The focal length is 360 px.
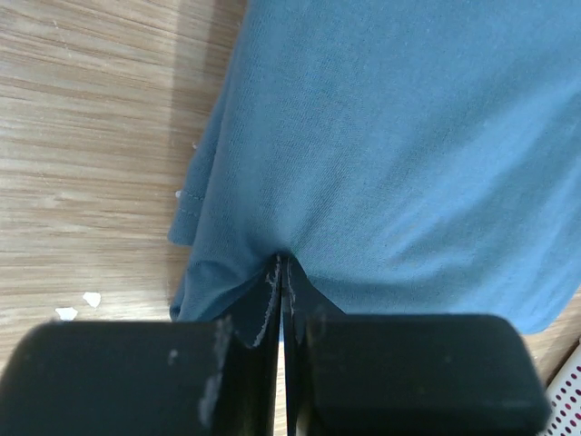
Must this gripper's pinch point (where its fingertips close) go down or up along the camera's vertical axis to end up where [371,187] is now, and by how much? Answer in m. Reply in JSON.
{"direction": "up", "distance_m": 0.030}

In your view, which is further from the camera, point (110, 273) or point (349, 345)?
point (110, 273)

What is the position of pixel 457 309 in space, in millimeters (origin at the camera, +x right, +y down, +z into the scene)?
(85, 45, 180)

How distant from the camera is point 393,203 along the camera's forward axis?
140mm

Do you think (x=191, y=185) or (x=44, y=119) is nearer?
(x=44, y=119)

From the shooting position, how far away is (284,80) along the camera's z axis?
10.7cm

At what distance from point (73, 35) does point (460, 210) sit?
0.503 feet

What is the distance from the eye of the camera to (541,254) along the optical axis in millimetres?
185

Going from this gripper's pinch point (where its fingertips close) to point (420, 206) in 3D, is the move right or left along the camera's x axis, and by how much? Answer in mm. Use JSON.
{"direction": "right", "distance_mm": 56}

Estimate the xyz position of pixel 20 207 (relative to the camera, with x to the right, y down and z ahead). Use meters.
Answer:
(-0.083, -0.004, 0.108)

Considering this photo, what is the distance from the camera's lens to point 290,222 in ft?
0.418

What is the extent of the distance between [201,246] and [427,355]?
0.324 feet

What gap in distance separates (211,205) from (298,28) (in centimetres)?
6.0

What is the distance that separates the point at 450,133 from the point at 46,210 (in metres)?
0.142

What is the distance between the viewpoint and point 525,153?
154mm

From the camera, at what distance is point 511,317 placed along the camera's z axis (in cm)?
20.0

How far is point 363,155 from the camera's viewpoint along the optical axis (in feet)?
0.416

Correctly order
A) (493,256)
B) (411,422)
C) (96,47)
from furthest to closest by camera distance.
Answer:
(493,256) → (96,47) → (411,422)

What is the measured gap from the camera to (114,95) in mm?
106

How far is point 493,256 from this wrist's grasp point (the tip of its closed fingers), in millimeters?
105

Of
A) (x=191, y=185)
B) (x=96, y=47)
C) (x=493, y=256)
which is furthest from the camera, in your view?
(x=493, y=256)

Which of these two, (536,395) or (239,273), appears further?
(239,273)

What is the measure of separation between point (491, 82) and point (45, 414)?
0.153 meters

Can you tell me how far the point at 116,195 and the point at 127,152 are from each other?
1.5 cm

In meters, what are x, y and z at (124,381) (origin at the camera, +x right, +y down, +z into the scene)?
(-0.014, 0.014, 0.030)

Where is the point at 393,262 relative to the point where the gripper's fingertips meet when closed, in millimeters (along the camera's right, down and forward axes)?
(48, 0, 5)

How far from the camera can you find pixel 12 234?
0.361ft
